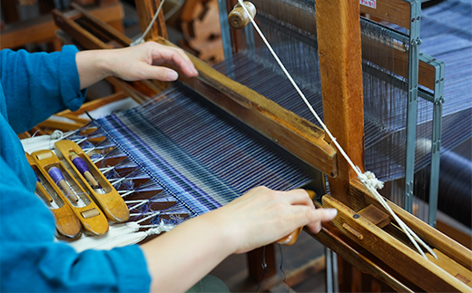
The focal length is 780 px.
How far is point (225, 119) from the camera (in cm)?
132.3
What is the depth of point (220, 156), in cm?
126.1
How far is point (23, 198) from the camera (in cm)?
90.4
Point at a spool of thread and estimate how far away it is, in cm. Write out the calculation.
Pixel: (85, 171)
Endpoints: (71, 151), (101, 192)
Size in pixels = sqrt((101 - 71)^2 + (192 - 151)^2) = 51 px
Physical size ≈ 8.0 cm
Depth = focal length * physical size / size in pixels = 780 * 8.0 / 51 = 122.4 cm
